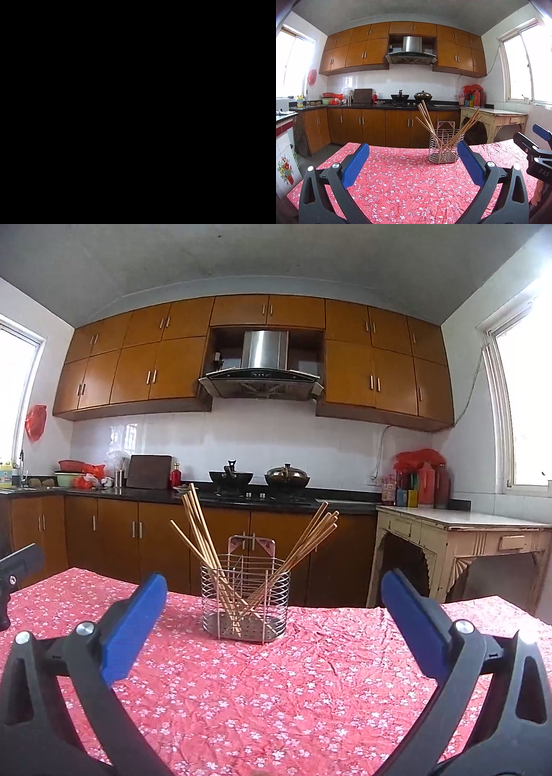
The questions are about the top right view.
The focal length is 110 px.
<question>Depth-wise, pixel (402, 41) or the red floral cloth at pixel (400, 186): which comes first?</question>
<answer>Looking at pixel (402, 41) and the red floral cloth at pixel (400, 186), the camera sits closer to the red floral cloth at pixel (400, 186).</answer>
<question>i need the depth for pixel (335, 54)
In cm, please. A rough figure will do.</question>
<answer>In camera coordinates, pixel (335, 54) has a depth of 145 cm.</answer>
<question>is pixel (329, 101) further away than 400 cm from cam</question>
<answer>No</answer>
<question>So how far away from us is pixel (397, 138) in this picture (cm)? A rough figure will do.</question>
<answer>The range from the camera to pixel (397, 138) is 151 cm.</answer>
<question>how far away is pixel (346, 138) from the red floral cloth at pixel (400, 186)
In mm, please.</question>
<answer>Measured in 3D, the distance from the red floral cloth at pixel (400, 186) to pixel (346, 138) is 1636 mm.</answer>
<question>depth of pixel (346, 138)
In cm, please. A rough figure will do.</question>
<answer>Pixel (346, 138) is at a depth of 146 cm.</answer>
